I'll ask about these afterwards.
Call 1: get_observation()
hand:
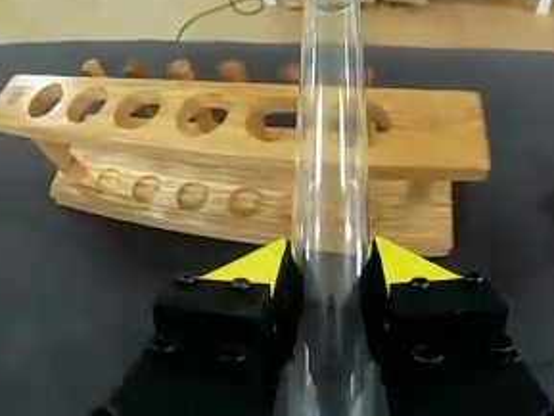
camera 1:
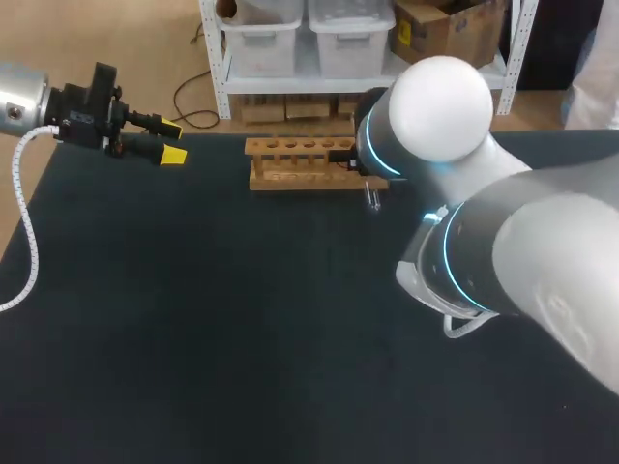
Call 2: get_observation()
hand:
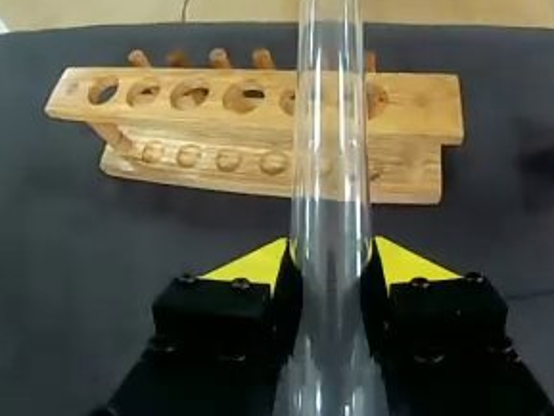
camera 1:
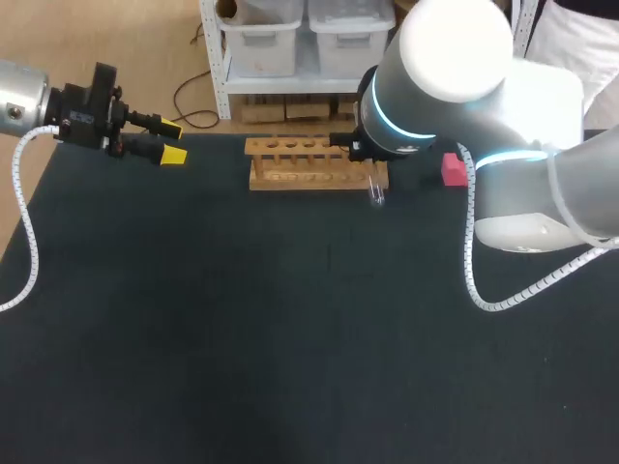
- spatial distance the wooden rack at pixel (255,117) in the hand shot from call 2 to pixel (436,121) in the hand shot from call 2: 83 millimetres
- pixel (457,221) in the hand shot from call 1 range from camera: 199 millimetres
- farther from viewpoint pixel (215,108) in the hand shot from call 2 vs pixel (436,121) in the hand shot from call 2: pixel (215,108) in the hand shot from call 2
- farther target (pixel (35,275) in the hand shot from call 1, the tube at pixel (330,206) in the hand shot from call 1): pixel (35,275) in the hand shot from call 1
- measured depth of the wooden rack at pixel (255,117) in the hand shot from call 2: 188 millimetres
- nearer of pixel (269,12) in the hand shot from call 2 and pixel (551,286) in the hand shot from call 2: pixel (551,286) in the hand shot from call 2
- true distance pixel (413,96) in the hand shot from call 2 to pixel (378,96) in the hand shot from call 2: 16 millimetres
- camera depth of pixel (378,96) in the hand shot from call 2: 177 millimetres
